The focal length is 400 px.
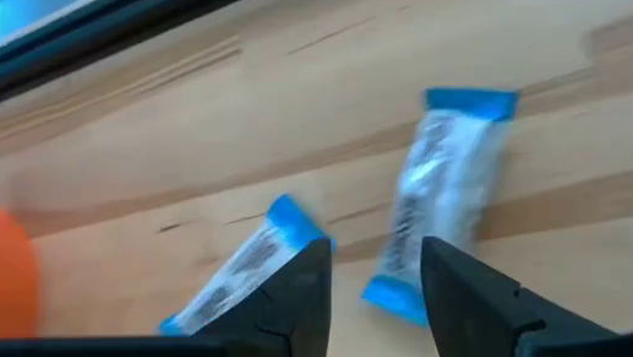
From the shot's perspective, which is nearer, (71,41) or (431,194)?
(431,194)

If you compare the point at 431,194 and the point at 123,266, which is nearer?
the point at 431,194

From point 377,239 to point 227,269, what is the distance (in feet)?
0.237

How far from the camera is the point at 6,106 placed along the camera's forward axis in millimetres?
280

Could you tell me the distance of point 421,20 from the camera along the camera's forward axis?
0.171 m

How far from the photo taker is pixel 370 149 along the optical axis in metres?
0.174

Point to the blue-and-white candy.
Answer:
[442, 198]

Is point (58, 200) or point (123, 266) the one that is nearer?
point (123, 266)

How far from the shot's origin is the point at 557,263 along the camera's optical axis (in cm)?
14.0

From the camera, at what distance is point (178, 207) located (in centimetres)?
21.4

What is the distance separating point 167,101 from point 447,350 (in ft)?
0.640

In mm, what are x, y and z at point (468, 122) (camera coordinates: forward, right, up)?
(139, 54, 20)

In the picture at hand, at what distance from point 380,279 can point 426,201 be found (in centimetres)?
3.8

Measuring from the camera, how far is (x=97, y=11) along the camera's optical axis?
0.229m

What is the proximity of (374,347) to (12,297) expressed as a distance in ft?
0.680

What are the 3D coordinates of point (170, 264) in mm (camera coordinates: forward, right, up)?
(212, -76, -45)

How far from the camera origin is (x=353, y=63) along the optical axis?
0.596 ft

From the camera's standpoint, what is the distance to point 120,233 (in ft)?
0.748
